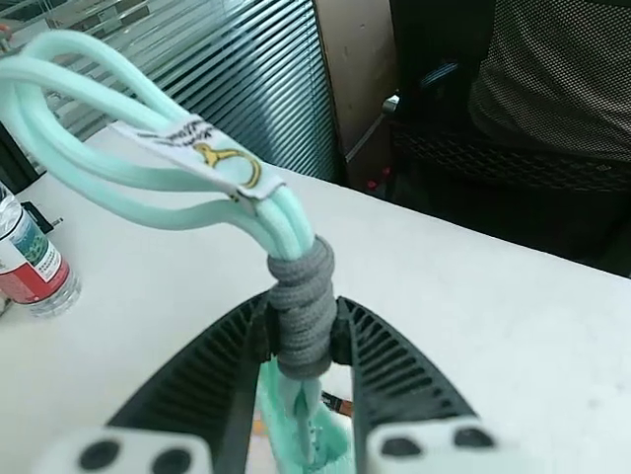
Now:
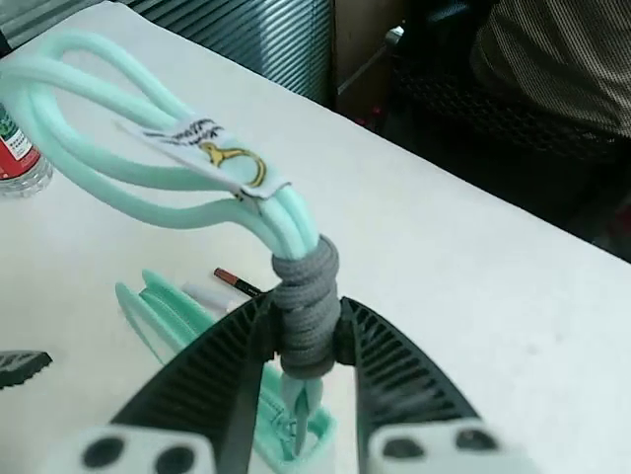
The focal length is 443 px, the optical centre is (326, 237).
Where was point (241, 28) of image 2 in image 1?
[245, 120]
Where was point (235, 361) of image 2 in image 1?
on the gripper
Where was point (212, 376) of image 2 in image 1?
on the gripper
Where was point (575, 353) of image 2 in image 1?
out of view
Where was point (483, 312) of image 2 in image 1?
[530, 370]
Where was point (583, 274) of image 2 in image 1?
[628, 312]
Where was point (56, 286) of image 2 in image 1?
[90, 403]
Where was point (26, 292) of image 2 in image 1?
[62, 413]
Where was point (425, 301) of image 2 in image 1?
[465, 367]
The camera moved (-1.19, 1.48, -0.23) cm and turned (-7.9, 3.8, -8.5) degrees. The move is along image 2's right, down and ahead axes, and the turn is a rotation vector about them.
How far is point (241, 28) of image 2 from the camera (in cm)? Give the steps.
In image 1: (245, 120)
Lens distortion: small
Without the rotation = (245, 120) rotated by (7.9, -3.8, 8.5) degrees = (234, 36)
Disparity in y = 36 - 28 = 8 px, too small to triangulate
Depth ≈ 98.6 cm
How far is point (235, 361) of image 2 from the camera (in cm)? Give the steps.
In image 1: it moves with the camera, so can't triangulate
Depth ≈ 10.1 cm
